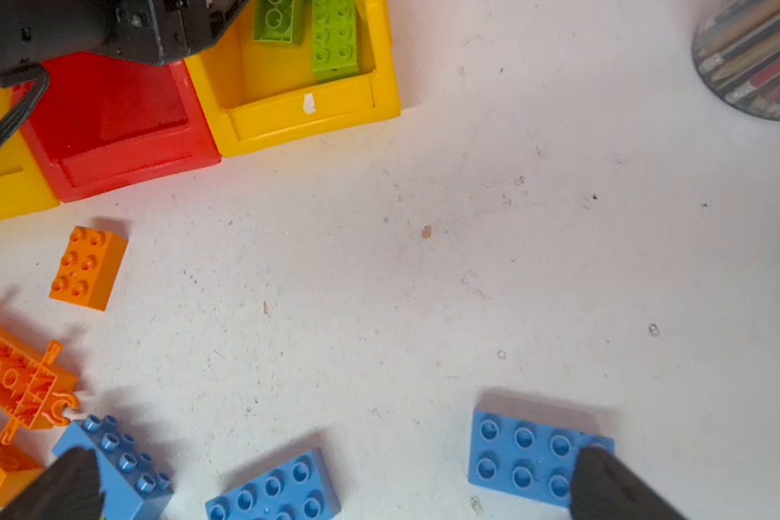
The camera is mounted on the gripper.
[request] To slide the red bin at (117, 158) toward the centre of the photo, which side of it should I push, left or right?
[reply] Left
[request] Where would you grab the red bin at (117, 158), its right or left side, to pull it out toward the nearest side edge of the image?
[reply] Left
